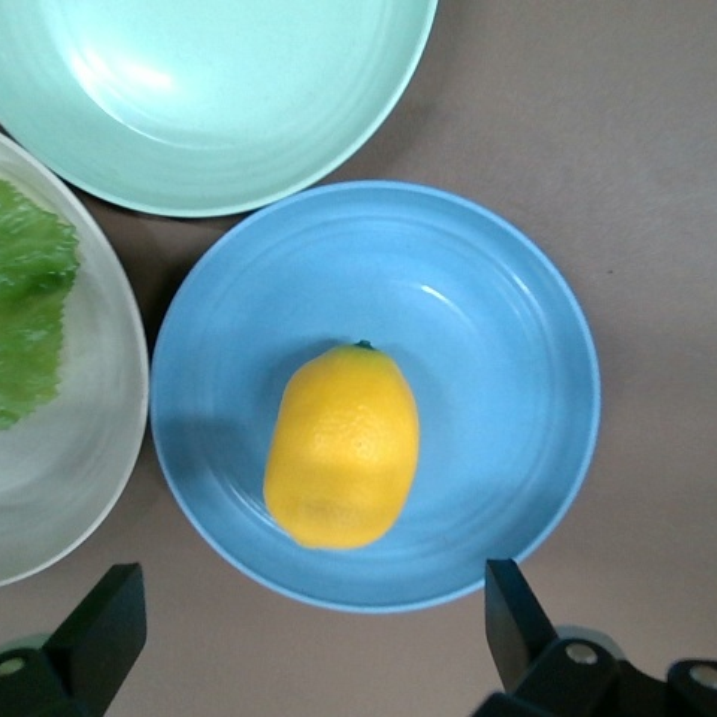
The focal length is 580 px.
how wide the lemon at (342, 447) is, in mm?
58 mm
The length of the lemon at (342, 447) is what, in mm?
82 mm
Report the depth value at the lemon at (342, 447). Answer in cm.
21.6 cm
